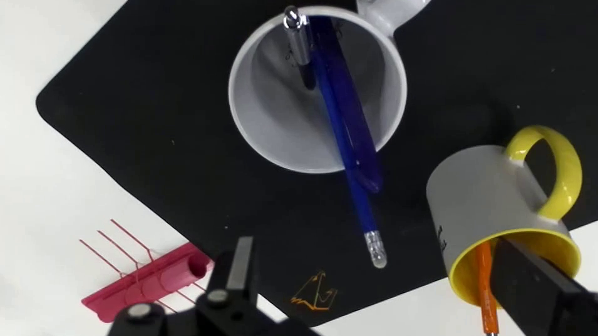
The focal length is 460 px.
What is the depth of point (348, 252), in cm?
43.7
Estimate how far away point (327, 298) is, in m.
0.49
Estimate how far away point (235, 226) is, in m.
0.43
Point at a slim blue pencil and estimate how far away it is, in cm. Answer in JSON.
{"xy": [349, 157], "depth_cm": 22.2}
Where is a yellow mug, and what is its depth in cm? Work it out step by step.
Pixel: (486, 203)
Edge pixels: (438, 239), (579, 192)
Apparent size = √((579 − 438)² + (239 − 192)²) = 149 px
Actual size ≈ 8.9 cm
Depth = focal length × actual size ÷ apparent size = 460 × 8.9 ÷ 149 = 27.5 cm
